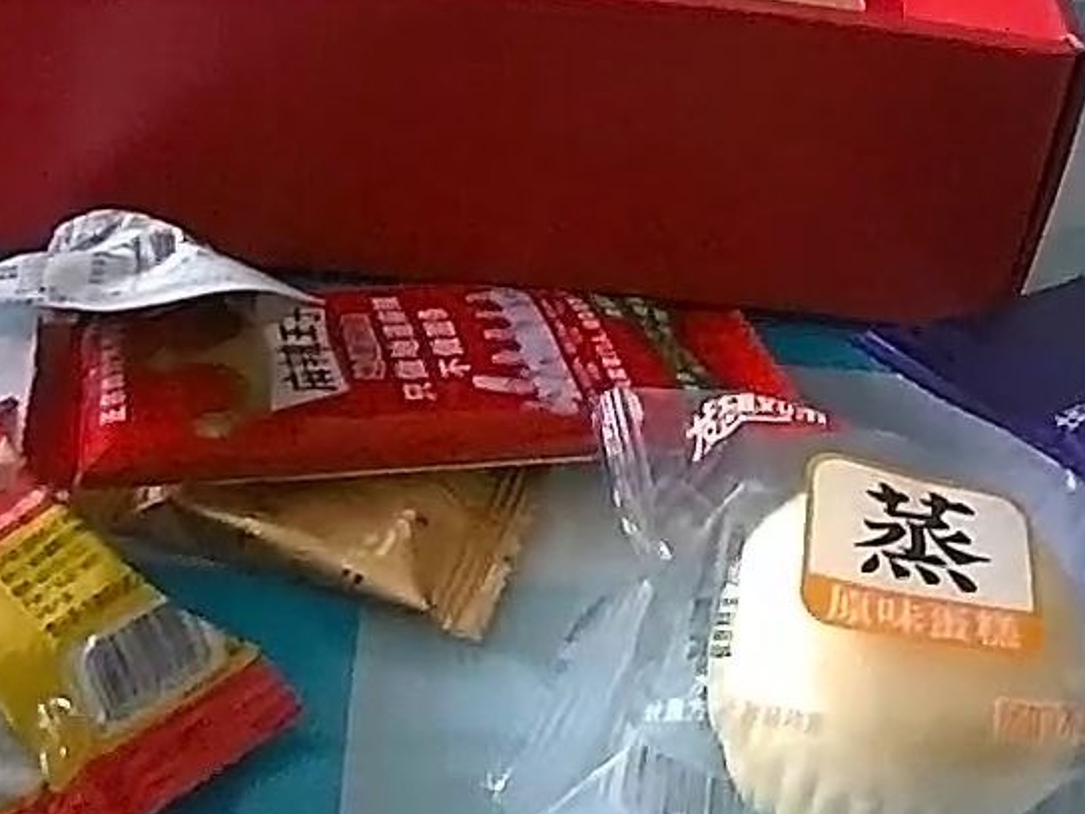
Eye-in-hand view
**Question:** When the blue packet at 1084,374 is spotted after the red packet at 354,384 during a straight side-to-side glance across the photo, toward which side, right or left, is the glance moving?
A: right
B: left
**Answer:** A

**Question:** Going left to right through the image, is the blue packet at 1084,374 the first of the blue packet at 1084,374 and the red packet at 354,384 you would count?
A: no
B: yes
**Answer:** A

